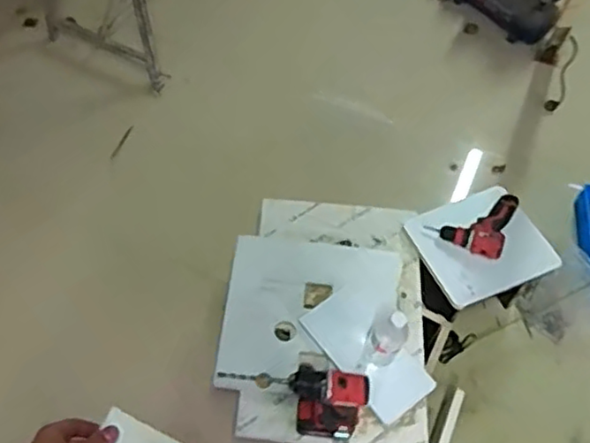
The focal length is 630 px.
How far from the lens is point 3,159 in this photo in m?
1.841

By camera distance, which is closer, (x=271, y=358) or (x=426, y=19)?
(x=271, y=358)

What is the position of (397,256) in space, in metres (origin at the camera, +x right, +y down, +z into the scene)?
(0.238, 0.080, 1.511)

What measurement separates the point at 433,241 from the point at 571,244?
410 mm

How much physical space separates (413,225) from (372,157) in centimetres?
98.5

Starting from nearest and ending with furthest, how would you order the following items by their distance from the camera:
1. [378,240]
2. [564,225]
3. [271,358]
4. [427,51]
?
[271,358] → [378,240] → [564,225] → [427,51]

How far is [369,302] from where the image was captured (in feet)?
4.631

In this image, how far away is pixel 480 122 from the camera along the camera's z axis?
7.602 ft

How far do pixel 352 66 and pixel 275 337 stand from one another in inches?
54.61

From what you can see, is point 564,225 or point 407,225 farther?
point 564,225

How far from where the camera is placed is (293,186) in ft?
8.348

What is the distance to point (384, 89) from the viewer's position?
2440mm

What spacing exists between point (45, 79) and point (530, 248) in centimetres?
146.9

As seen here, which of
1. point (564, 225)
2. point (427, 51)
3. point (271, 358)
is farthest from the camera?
point (427, 51)

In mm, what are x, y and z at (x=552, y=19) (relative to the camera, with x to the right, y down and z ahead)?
(829, -658, 2068)

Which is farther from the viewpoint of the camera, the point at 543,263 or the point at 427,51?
the point at 427,51

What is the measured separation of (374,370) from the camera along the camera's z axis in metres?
1.340

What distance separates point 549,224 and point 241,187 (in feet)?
3.853

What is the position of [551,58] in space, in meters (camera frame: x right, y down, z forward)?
(0.839, -0.538, 2.109)

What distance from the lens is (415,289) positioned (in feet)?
4.848

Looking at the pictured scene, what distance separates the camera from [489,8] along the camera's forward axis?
2176 millimetres

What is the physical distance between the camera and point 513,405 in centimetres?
156.6

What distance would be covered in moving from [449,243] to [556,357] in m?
0.417
